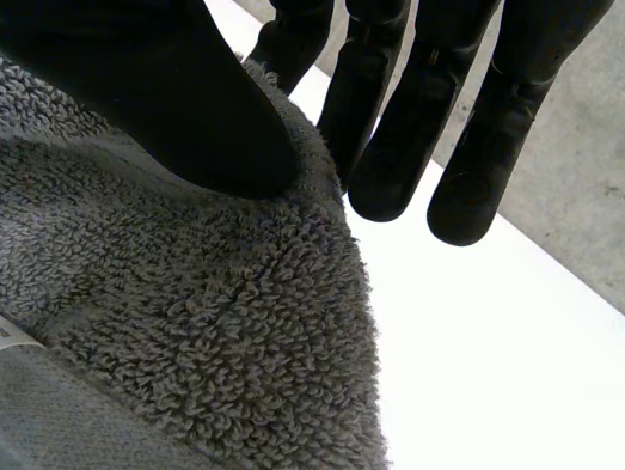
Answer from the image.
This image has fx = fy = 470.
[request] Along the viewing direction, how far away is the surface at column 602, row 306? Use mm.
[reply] Approximately 573 millimeters.
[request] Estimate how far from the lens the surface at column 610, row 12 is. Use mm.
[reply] Depth: 516 millimeters.
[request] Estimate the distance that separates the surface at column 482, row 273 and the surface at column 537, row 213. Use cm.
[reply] Estimated: 17.7 centimeters.
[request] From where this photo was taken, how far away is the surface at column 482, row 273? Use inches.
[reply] About 19.3 inches from the camera.
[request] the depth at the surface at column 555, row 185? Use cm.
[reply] Depth: 58.9 centimeters.
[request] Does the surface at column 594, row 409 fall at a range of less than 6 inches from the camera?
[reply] Nope.
